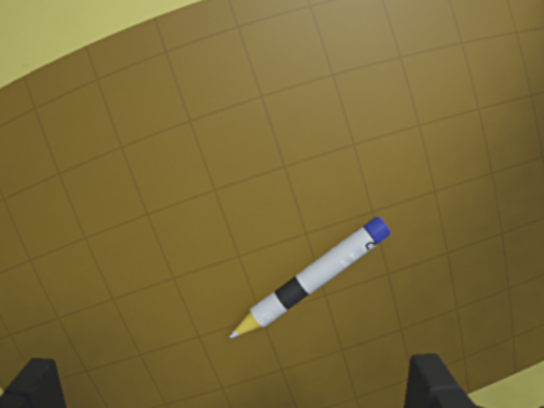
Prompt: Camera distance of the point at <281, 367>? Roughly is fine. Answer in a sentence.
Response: Looking through the camera, the point at <281, 367> is about 246 millimetres away.

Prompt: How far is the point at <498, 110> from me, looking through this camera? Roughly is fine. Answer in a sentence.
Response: The point at <498, 110> has a depth from the camera of 225 millimetres.

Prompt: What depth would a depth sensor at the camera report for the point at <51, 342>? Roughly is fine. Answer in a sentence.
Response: Along the camera's viewing axis, the point at <51, 342> is 233 millimetres out.

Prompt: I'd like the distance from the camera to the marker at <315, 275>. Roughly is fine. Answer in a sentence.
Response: The z-distance from the camera to the marker at <315, 275> is 224 millimetres.

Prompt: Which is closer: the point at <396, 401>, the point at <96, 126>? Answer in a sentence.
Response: Comparing how far the point at <396, 401> and the point at <96, 126> are from the camera, the nearer is the point at <96, 126>.

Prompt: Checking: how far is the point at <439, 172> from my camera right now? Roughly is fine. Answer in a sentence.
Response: The distance from the camera to the point at <439, 172> is 230 millimetres.

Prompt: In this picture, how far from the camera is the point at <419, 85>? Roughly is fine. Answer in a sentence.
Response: The camera is separated from the point at <419, 85> by 220 millimetres.

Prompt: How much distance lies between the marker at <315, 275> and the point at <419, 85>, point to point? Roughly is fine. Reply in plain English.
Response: Straight-line distance, the marker at <315, 275> to the point at <419, 85>: 107 millimetres.

